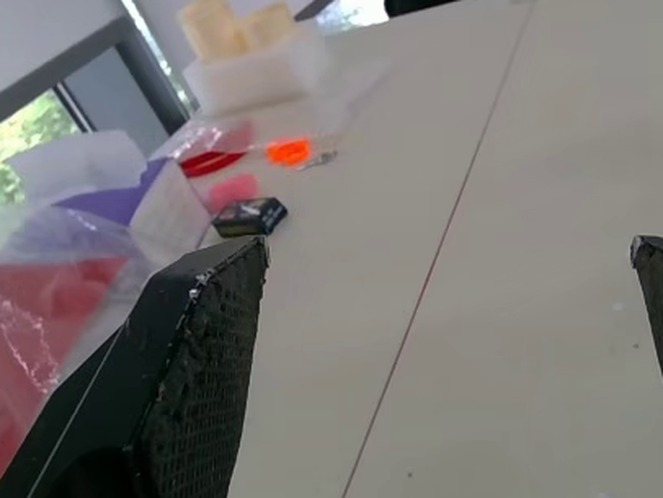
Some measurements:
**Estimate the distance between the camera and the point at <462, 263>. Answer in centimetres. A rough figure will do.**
~34 cm

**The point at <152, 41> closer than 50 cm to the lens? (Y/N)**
N

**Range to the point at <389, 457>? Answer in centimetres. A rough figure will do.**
~26 cm

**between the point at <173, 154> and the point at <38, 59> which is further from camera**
the point at <38, 59>

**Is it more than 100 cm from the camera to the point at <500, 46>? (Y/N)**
N

